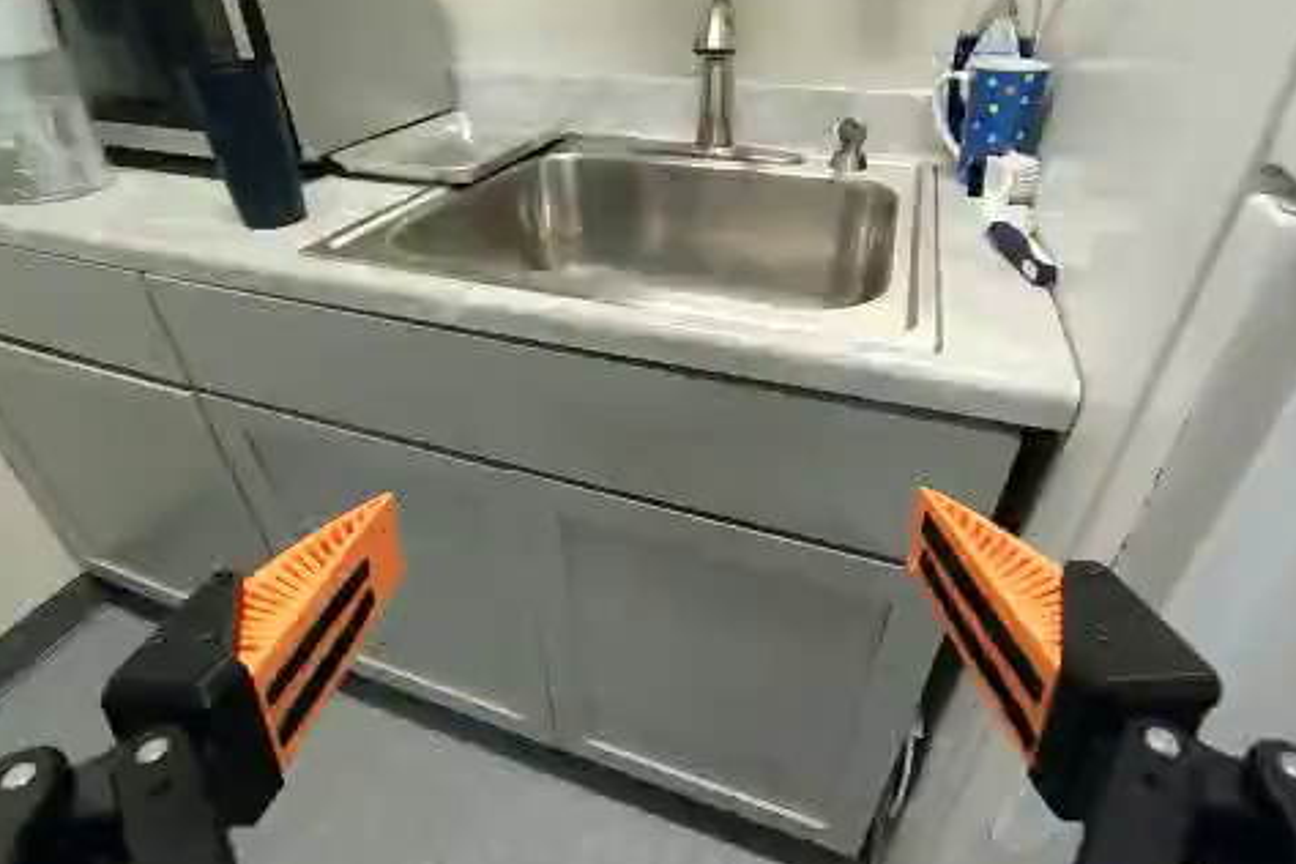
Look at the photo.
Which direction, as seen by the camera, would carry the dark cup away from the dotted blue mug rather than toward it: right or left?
Left.

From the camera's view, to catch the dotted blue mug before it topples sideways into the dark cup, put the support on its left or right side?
Left.

